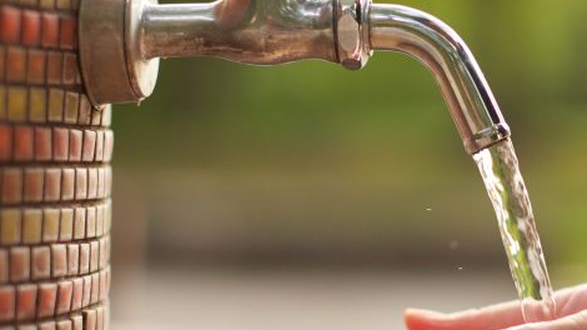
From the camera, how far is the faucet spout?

61.9 cm

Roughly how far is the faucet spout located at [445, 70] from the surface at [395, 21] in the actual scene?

2.1 cm

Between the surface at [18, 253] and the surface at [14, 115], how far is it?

3.8 cm

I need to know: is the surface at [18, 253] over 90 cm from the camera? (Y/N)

N

